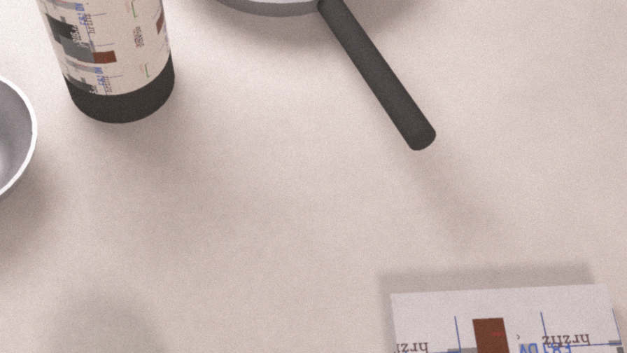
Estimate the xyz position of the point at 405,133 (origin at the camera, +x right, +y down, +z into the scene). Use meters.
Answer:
(0.067, -0.031, 0.594)

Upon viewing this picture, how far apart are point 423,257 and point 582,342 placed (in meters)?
0.127

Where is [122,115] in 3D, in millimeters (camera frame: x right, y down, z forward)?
(-153, -49, 657)

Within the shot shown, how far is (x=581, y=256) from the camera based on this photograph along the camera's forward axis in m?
0.625

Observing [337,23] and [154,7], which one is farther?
[337,23]

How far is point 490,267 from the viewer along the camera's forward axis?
61.8cm

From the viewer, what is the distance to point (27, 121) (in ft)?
2.061

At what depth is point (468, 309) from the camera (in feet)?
1.901

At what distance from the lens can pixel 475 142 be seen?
67.3cm

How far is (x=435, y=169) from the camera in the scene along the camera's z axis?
2.159 feet

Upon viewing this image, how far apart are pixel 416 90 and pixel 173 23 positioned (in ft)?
0.720

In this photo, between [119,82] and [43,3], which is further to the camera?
[119,82]

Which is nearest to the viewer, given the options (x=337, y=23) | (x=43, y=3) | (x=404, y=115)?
(x=43, y=3)

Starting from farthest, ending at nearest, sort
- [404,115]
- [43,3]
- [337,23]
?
[337,23]
[404,115]
[43,3]

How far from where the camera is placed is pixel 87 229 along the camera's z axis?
0.619 meters

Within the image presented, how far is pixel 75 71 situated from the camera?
2.014 feet

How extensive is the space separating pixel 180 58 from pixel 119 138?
3.63 inches

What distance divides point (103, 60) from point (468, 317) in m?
0.319

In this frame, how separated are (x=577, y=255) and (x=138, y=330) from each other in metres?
0.331

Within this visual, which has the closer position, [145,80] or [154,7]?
[154,7]

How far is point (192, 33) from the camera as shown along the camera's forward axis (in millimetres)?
716

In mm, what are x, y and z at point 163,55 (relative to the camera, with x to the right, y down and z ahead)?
(-117, -94, 638)

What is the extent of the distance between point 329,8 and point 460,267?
0.237 m
